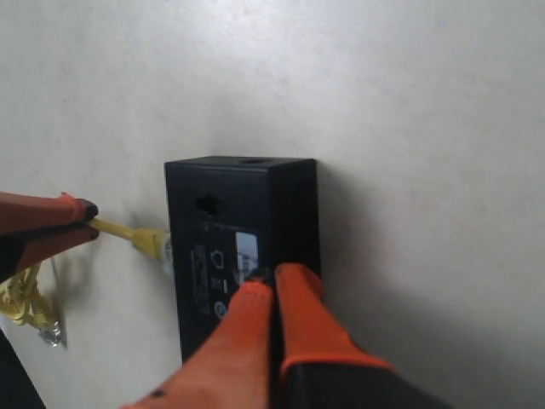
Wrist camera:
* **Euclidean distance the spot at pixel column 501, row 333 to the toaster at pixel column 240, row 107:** toaster not found
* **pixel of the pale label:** column 245, row 250
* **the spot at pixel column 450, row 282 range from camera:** 107 mm
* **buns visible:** 0
